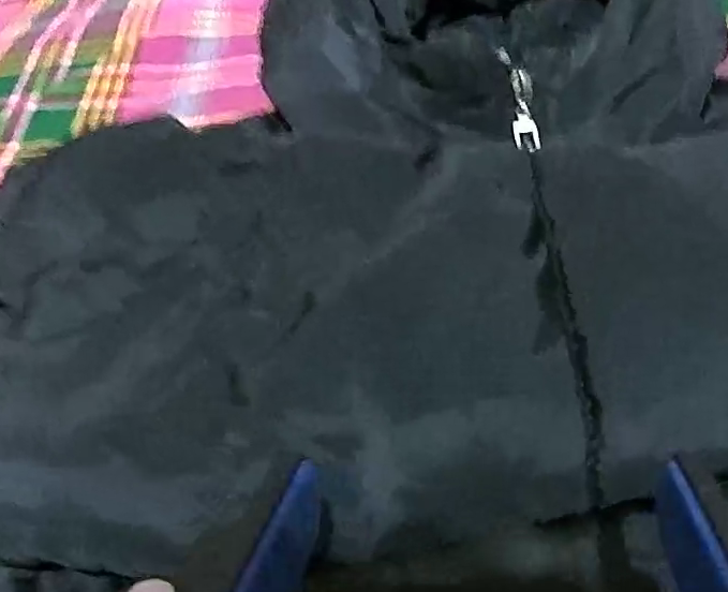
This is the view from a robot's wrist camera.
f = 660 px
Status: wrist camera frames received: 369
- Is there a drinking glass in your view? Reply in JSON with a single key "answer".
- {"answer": "no"}
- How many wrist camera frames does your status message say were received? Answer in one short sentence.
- The status message says 369 frames were received.
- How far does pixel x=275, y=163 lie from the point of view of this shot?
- approximately 8.8 inches
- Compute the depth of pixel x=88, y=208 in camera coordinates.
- approximately 8.5 inches
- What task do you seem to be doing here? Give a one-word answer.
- Folding
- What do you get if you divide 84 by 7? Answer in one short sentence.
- Dividing 84 by 7 gives 12.
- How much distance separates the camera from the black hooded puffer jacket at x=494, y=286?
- approximately 7.3 inches
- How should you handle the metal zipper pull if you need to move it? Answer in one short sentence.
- Grip it gently and pull it along the line of the zipper, keeping the fabric clear so it doesn't snag.
